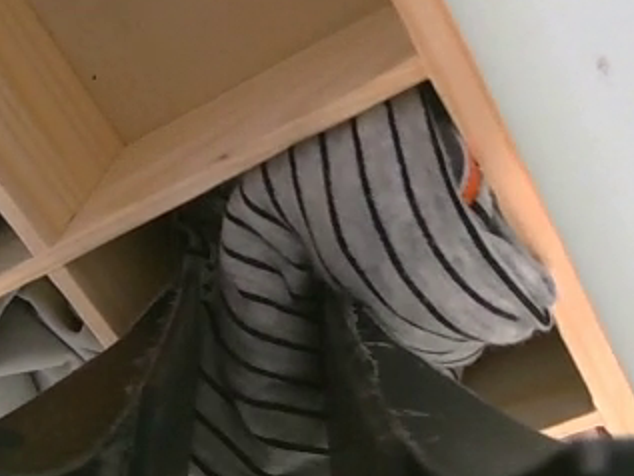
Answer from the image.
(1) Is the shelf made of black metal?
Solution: No, it's light wood.
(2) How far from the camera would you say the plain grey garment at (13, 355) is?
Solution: 16.3 cm
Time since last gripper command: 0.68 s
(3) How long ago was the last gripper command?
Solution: The last gripper command was 0.68 s ago.
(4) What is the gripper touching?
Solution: The gripper appears to be touching a striped piece of fabric.
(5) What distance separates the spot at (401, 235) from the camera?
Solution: 12.9 cm
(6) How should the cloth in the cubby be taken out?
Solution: Pinch a fold and pull gently.
